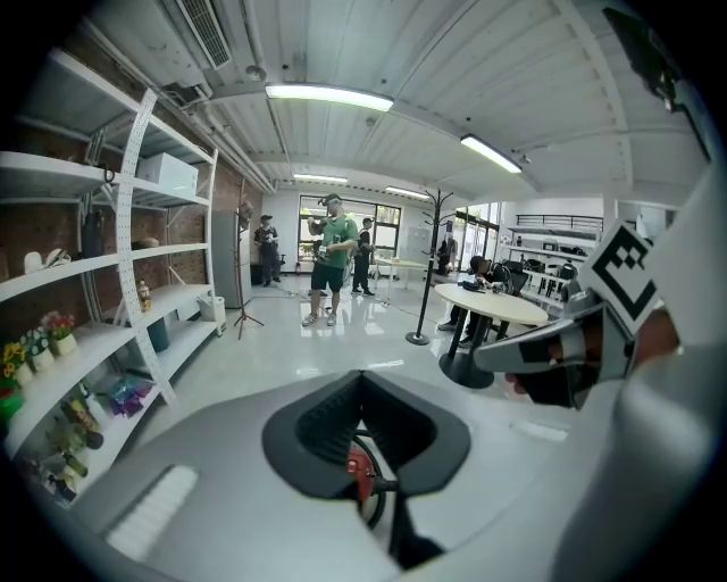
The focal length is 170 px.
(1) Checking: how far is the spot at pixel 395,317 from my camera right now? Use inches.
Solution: 98.3 in
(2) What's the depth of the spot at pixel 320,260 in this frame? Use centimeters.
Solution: 182.1 cm
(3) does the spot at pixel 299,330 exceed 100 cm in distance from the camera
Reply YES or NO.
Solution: YES
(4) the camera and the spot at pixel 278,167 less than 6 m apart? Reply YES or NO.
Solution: YES
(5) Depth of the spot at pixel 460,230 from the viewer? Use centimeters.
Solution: 555.2 cm
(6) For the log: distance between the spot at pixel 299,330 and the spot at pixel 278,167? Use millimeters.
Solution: 3929 mm
